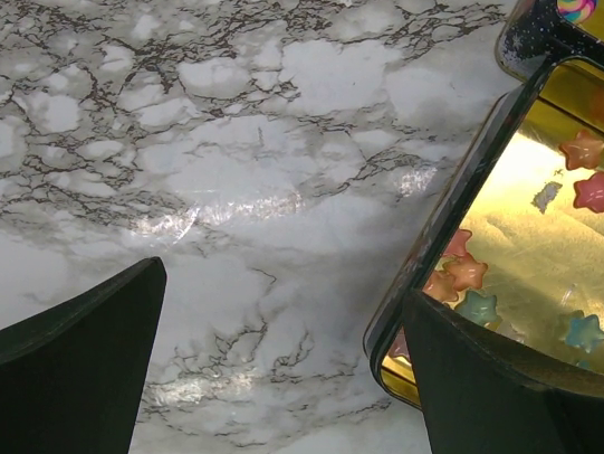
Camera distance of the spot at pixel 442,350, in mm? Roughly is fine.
roughly 108 mm
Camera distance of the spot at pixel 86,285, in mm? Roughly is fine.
roughly 249 mm
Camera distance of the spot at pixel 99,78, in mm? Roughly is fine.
roughly 250 mm
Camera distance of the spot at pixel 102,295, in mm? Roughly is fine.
roughly 117 mm
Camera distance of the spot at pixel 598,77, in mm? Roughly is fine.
roughly 194 mm
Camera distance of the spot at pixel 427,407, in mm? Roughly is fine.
roughly 121 mm
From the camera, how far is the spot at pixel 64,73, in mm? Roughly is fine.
roughly 250 mm
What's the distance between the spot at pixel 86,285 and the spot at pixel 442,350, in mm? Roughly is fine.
roughly 213 mm
